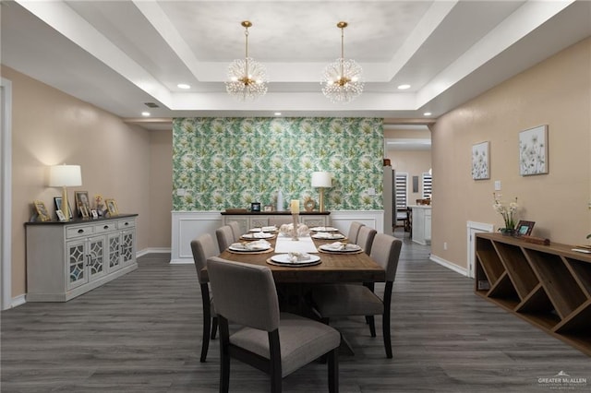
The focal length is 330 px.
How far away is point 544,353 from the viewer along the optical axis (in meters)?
2.36

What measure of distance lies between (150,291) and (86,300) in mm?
647

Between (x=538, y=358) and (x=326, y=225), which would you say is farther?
(x=326, y=225)

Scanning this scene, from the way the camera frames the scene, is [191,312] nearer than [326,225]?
Yes

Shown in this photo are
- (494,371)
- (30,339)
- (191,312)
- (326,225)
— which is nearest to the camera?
(494,371)

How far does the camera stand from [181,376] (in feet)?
6.84

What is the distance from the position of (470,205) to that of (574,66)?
2131 millimetres

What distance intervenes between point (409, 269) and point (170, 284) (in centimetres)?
338

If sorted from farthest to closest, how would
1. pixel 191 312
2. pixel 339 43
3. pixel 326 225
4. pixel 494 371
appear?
pixel 326 225, pixel 339 43, pixel 191 312, pixel 494 371

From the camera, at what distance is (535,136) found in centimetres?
331

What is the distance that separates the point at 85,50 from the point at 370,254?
10.0ft

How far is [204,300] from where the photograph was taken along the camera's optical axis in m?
2.23

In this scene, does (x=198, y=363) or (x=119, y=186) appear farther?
(x=119, y=186)

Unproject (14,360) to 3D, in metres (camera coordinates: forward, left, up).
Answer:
(2.29, 1.93, -1.12)

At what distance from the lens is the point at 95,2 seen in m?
2.66

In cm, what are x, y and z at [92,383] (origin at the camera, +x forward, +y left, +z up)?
(202, 122, -113)

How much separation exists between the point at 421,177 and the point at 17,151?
10119mm

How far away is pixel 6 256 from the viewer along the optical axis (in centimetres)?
337

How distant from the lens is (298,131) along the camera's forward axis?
5.61m

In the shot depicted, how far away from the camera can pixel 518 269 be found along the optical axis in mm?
3248

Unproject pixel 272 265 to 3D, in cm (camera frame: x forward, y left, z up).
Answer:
(196, 13, -40)

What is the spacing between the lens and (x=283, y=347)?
5.13 ft

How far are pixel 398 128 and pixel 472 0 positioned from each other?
17.2 feet
